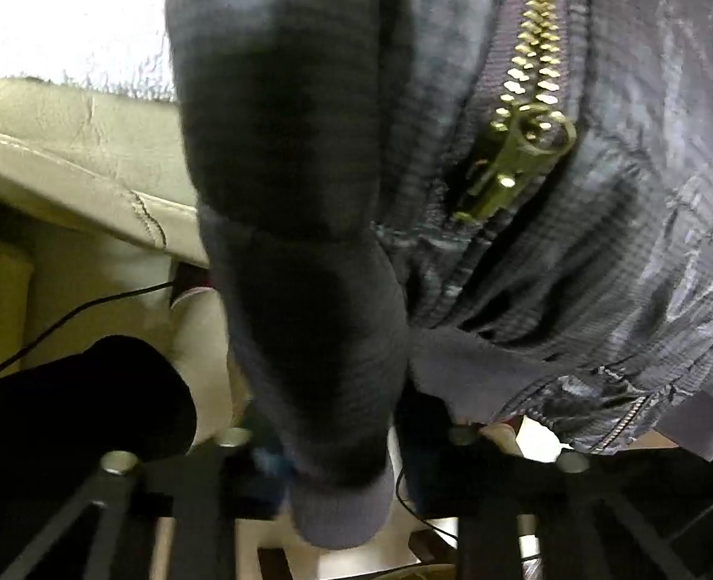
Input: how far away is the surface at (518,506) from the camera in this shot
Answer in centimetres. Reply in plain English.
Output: The z-distance from the camera to the surface at (518,506) is 6.0 centimetres.
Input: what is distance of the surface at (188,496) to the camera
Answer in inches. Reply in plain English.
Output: The surface at (188,496) lies at roughly 2.5 inches from the camera.
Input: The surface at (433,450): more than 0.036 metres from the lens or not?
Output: yes
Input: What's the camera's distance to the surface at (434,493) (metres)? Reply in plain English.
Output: Measured from the camera, the surface at (434,493) is 0.073 metres away.
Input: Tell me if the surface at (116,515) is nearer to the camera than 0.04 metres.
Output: no
